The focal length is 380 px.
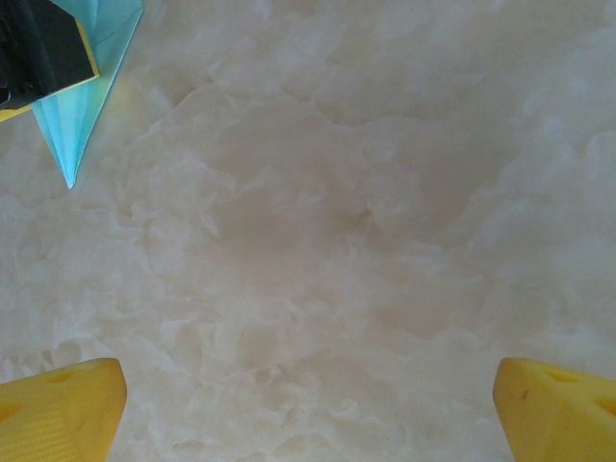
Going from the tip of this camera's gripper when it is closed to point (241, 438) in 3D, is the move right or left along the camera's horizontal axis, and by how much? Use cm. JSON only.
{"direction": "left", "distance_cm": 3.5}

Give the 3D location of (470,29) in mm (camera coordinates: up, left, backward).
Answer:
(93, -73, -169)

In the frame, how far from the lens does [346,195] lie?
18.4 centimetres

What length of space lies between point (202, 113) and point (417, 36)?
0.416 ft

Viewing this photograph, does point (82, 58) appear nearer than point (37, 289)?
Yes

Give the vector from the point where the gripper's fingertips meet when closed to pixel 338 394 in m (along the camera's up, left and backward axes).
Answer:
(-0.038, -0.013, -0.080)

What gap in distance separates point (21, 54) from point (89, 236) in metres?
0.111

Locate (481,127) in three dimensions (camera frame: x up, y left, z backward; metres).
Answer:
(0.046, -0.075, -0.162)

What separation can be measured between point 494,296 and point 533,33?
113mm

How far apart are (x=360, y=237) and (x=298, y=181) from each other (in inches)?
1.74

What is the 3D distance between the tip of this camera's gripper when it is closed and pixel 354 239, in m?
0.095

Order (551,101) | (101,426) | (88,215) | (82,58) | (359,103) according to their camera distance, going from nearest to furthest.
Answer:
(101,426) < (551,101) < (359,103) < (82,58) < (88,215)

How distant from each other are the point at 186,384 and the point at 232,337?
0.132ft

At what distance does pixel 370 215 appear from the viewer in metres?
0.178

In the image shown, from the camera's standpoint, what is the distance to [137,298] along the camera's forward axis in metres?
0.230

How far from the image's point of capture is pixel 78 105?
25.8cm

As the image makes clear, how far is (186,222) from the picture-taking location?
22.1 cm

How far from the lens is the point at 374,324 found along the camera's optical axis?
0.171m

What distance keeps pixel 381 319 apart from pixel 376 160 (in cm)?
7.4

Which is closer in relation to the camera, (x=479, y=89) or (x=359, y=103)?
(x=479, y=89)

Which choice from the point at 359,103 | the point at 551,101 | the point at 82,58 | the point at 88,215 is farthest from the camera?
the point at 88,215

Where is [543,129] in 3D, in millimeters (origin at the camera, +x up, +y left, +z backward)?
(43, -96, -153)

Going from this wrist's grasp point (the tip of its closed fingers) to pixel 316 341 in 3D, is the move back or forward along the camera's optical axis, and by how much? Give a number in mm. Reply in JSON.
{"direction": "forward", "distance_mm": 87}

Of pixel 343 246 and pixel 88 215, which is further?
pixel 88 215

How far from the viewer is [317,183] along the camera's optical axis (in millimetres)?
191

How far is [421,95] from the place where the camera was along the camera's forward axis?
6.88 inches

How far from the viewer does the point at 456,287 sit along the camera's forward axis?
0.521 feet
